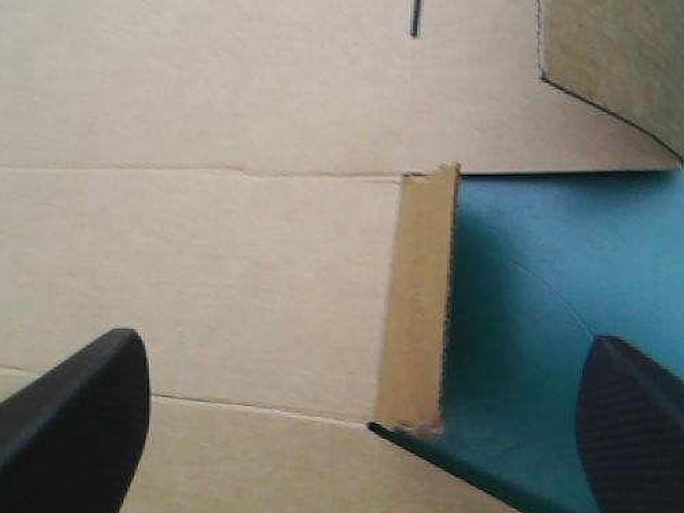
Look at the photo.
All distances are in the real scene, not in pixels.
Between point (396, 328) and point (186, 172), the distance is 13cm.
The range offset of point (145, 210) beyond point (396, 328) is 7cm.
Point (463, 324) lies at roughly 26cm from the camera.
